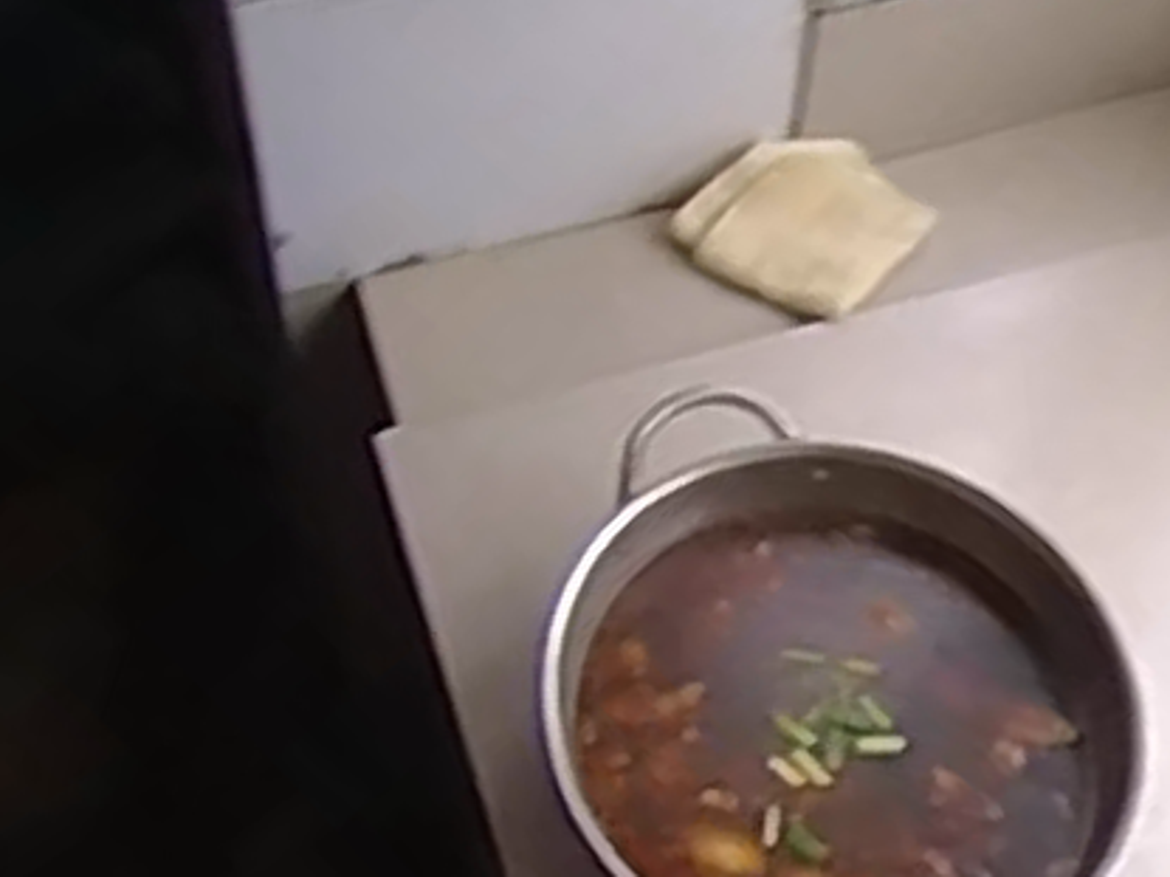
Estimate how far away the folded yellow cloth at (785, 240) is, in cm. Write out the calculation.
Edge pixels: (724, 283), (861, 146)
Physical size ≈ 10.1 cm
Size in the image = √((861 − 724)² + (283 − 146)²) = 194 px
Focal length ≈ 1700 px
Distance from the camera = focal length × physical size / size in the image = 1700 × 10.1 / 194 = 88.5 cm
